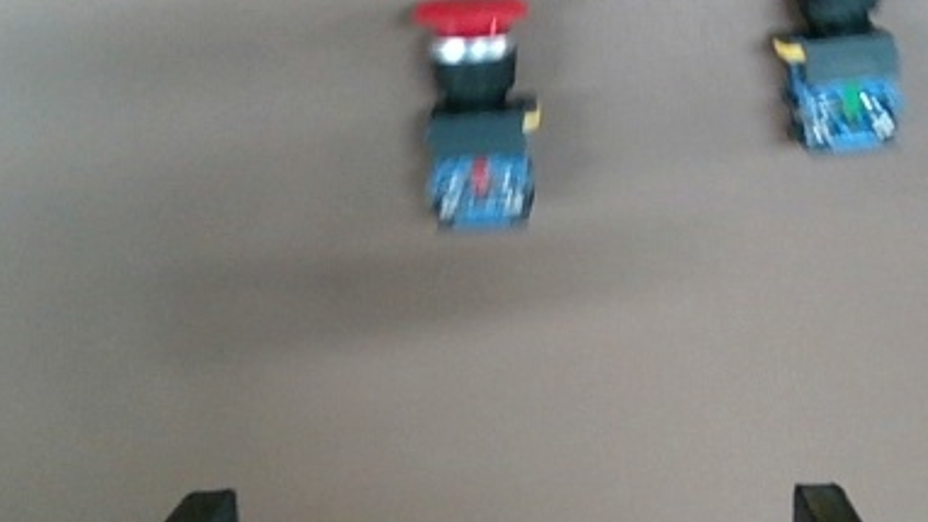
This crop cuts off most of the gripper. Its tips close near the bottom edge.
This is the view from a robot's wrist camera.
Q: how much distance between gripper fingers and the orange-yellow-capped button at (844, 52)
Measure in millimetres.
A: It's 206 mm.
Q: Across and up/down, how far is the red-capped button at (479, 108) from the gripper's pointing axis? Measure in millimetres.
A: Shift 21 mm left and 59 mm up.
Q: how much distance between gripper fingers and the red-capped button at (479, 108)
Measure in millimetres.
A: It's 178 mm.
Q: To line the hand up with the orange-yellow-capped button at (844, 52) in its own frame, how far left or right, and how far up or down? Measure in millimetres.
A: You'd move 101 mm right and 78 mm up.
